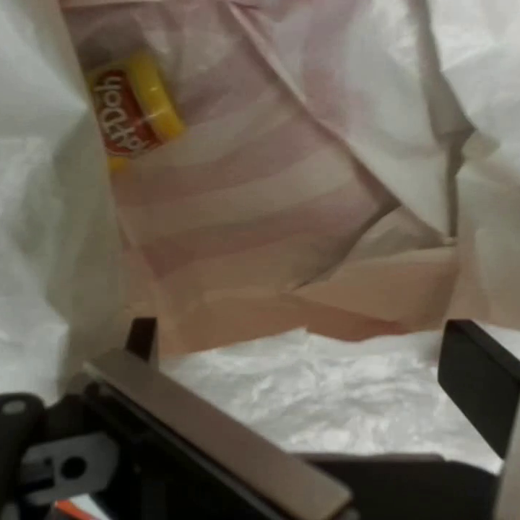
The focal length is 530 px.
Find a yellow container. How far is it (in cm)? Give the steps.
Location: (136, 114)
Edges: (109, 63), (148, 150)
Size in the image = sqrt((148 - 109)^2 + (150 - 63)^2) = 95 px
True size ≈ 3.7 cm
Distance from the camera = focal length * true size / size in the image = 530 * 3.7 / 95 = 20.6 cm
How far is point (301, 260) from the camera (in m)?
0.306
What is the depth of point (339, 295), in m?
0.305
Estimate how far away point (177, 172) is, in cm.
26.8
